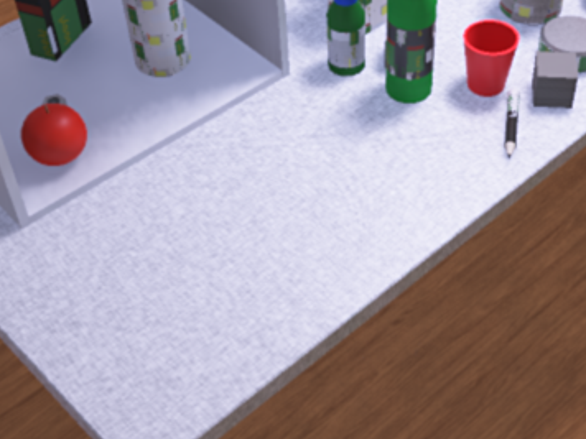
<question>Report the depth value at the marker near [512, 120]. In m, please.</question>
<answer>1.25 meters</answer>
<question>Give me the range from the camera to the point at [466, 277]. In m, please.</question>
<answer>1.91 meters</answer>
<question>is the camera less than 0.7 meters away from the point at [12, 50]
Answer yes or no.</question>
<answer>No</answer>
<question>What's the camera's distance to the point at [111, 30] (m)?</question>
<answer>1.42 meters</answer>
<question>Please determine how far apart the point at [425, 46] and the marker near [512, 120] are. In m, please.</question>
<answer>0.14 meters</answer>
